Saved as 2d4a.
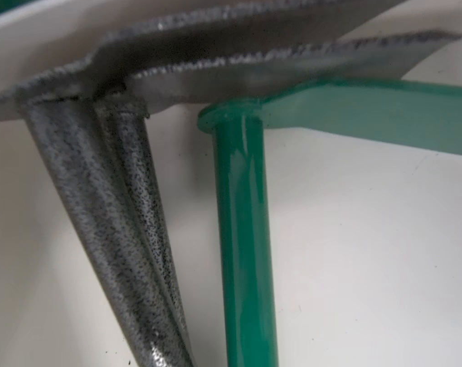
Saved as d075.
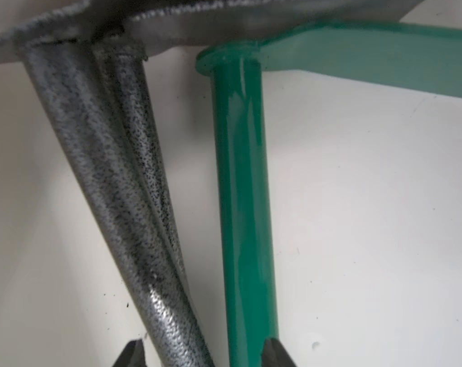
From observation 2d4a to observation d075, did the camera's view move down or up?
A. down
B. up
A. down
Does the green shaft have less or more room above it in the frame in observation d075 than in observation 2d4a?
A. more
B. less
B. less
